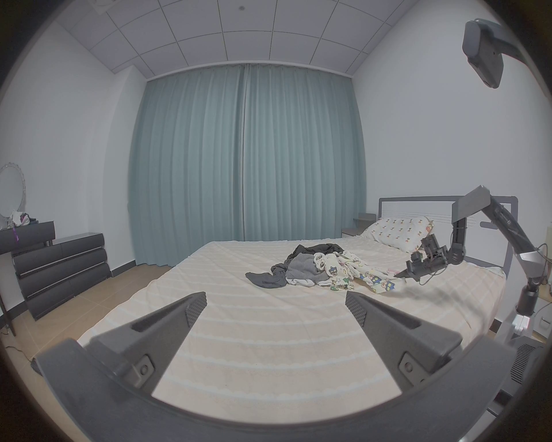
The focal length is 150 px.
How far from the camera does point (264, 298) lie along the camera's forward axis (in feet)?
1.76

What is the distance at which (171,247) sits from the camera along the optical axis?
168.4 cm

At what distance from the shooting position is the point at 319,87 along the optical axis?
1655mm

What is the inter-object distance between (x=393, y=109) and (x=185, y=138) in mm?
2497

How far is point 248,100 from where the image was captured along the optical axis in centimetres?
158.2

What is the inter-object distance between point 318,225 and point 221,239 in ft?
3.96

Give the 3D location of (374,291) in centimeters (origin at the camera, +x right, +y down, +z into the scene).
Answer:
(41.3, 29.5, 51.0)

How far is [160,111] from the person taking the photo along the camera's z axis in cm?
145.3

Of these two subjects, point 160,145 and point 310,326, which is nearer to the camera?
point 310,326

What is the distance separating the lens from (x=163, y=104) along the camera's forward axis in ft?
4.74

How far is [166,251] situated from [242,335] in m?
1.89

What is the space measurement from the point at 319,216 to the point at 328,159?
74.0 cm

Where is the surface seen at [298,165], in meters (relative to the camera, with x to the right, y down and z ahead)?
(0.287, -0.665, 1.741)

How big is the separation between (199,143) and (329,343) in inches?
82.30

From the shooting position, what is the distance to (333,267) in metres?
0.66

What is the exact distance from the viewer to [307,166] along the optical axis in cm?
175.2

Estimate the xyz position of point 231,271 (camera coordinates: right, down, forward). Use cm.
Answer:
(-24.1, 28.2, 78.0)

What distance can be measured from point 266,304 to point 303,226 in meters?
1.39

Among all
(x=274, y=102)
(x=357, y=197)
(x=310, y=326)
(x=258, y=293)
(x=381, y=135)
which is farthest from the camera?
(x=357, y=197)

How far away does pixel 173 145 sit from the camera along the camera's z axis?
1.54m

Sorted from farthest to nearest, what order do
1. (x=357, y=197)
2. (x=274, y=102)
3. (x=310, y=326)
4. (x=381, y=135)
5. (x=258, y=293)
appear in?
1. (x=357, y=197)
2. (x=274, y=102)
3. (x=381, y=135)
4. (x=258, y=293)
5. (x=310, y=326)

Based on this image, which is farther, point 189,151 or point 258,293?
point 189,151

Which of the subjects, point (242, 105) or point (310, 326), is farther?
point (242, 105)
